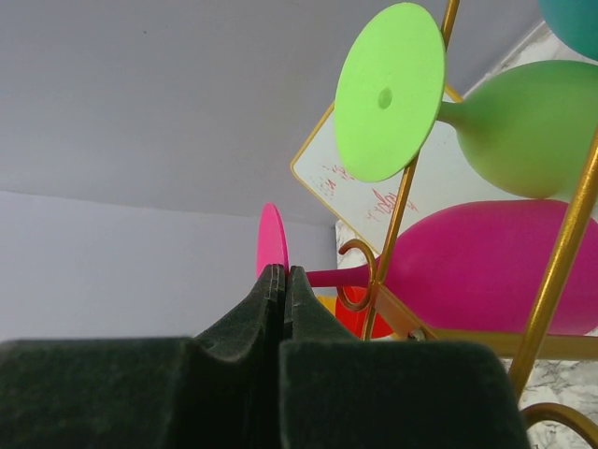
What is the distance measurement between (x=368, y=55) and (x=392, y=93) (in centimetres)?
2.3

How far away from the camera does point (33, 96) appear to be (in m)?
0.557

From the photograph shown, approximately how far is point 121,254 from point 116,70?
0.494m

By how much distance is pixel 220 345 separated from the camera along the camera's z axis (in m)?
0.072

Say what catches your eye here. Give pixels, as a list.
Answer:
- rack (559, 257)
- green glass (533, 126)
- pink glass (486, 267)
- teal glass (575, 15)

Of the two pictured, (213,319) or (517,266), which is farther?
(213,319)

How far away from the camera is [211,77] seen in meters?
0.549

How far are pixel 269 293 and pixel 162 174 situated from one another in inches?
29.93

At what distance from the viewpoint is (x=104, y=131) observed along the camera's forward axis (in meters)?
0.646

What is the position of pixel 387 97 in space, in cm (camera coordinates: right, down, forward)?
(3.4, -5.1, 14.4)

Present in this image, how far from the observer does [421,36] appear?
4.96 inches

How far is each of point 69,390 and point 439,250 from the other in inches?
7.19

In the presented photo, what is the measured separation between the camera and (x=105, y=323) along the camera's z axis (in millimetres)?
813

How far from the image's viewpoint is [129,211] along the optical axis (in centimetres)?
92.8

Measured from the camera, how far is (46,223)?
0.843 m

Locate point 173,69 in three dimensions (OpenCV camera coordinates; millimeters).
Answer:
(-186, -228, 527)

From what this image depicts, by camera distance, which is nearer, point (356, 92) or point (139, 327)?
point (356, 92)

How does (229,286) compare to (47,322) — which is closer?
(47,322)
